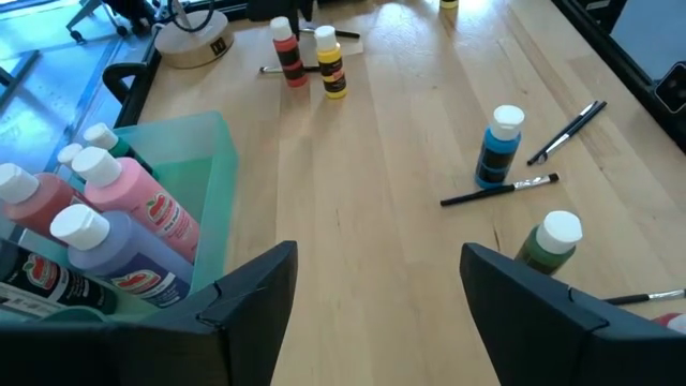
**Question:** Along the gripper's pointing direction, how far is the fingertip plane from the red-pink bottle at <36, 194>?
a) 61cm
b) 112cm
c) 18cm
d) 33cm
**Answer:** c

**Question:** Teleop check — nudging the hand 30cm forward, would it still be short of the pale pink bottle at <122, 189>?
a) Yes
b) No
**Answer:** b

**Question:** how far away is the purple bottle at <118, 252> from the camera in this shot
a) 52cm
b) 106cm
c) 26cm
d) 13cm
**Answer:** c

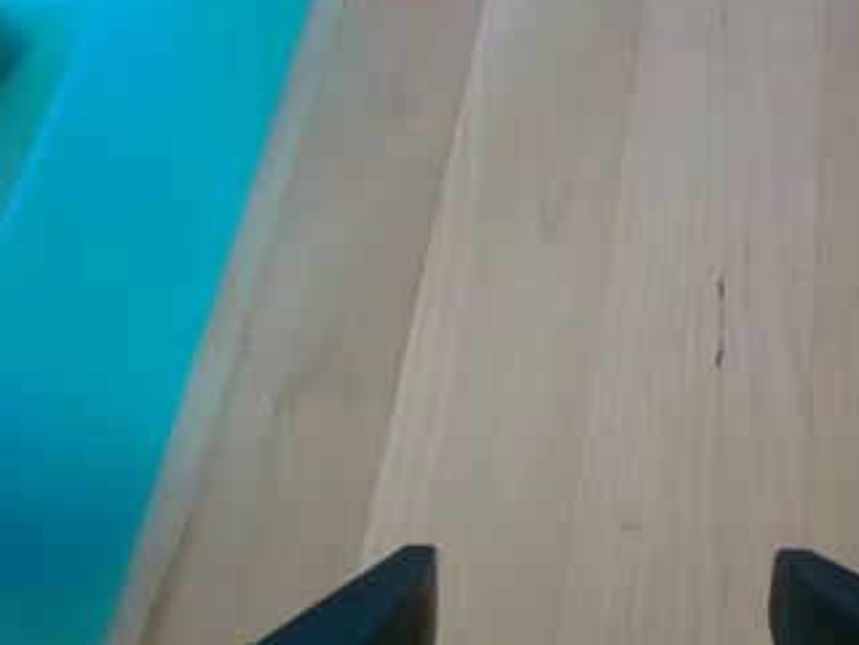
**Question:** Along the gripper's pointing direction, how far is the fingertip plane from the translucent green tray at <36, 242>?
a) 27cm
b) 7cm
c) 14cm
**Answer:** b

